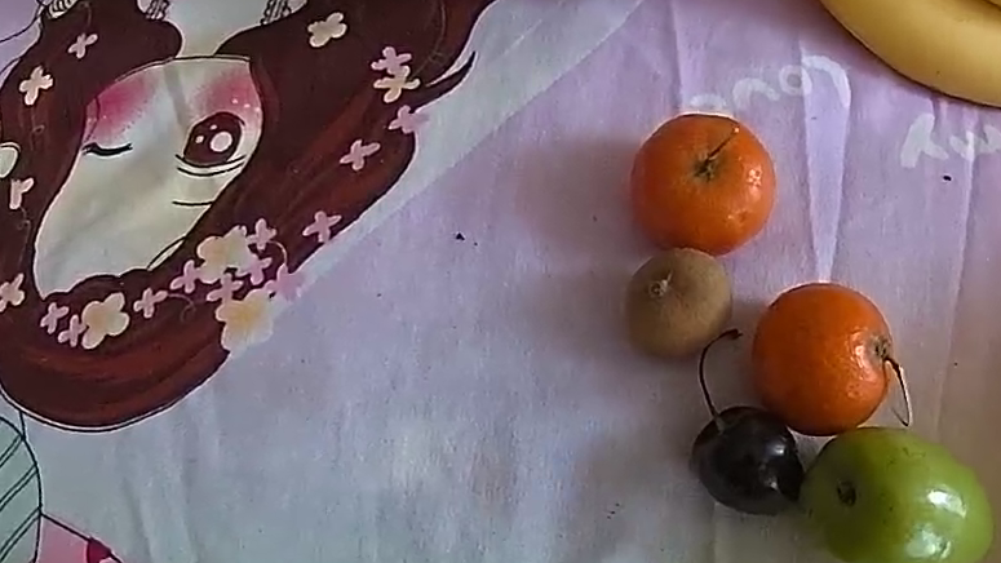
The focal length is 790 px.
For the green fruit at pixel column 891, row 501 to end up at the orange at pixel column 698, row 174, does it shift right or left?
left
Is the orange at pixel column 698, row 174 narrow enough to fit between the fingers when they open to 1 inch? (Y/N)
N
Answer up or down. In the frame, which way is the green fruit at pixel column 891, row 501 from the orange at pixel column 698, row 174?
down
